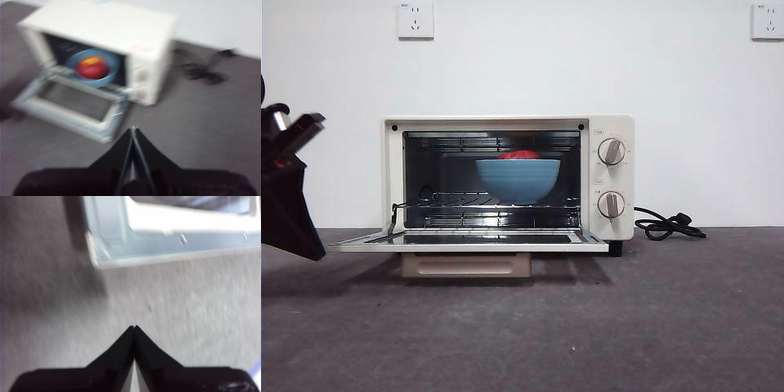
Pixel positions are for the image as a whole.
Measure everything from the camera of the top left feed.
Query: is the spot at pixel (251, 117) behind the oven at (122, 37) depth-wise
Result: yes
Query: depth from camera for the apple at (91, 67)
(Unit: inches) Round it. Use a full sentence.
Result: Relative to the camera, the apple at (91, 67) sits at a depth of 18 in.
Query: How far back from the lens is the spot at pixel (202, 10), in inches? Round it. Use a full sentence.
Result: The depth of the spot at pixel (202, 10) is 26 in.
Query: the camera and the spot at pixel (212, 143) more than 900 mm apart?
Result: no
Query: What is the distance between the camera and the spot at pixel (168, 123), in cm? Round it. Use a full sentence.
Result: In camera coordinates, the spot at pixel (168, 123) has a depth of 54 cm.
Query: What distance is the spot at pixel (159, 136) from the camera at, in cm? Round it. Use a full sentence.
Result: The spot at pixel (159, 136) is at a depth of 51 cm.
